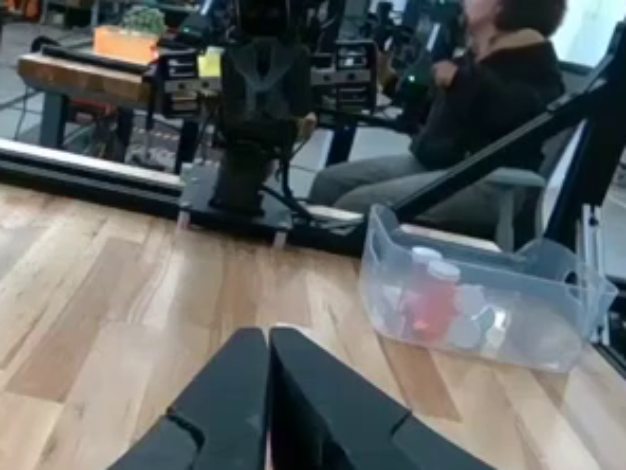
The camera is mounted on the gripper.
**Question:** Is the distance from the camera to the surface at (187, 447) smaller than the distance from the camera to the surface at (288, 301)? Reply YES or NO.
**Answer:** YES

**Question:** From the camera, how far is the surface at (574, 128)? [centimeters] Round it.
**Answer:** 85cm

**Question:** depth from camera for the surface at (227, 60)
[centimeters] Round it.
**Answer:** 65cm

